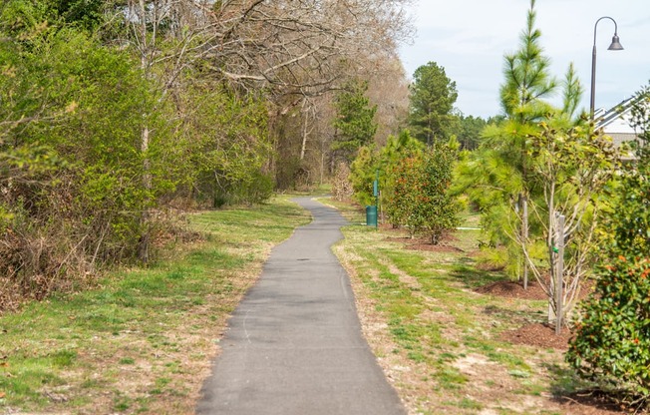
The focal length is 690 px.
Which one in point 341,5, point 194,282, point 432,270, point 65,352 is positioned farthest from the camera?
point 341,5

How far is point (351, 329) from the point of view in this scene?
10.4m

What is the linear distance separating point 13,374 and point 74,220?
615 cm

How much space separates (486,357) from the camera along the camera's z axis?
359 inches

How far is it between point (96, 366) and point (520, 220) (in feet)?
29.5

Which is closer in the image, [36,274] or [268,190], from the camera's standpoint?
[36,274]

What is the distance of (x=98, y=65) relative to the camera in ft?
43.8

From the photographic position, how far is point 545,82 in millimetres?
14016

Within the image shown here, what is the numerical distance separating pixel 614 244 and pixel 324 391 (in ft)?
11.0

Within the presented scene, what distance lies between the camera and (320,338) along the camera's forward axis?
9750 mm

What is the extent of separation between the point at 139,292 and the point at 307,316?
3.66m

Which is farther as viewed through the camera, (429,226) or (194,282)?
(429,226)

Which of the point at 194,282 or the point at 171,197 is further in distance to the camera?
the point at 171,197

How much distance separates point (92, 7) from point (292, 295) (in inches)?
437

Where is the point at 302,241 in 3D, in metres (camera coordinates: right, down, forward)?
(-0.83, 1.27, 25.41)

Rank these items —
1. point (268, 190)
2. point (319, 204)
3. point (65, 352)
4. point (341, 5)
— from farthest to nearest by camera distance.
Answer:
point (319, 204)
point (268, 190)
point (341, 5)
point (65, 352)

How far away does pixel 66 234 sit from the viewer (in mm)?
12680

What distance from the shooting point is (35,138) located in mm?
11141

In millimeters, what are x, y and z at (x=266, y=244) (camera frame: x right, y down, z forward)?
(-2010, 1288, 23734)

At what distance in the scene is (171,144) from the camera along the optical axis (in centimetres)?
1521

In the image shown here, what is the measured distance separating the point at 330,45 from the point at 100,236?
11.1 metres

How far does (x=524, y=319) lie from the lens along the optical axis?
39.3 ft

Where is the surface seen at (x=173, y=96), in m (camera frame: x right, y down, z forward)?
(-3.99, -2.94, 18.19)
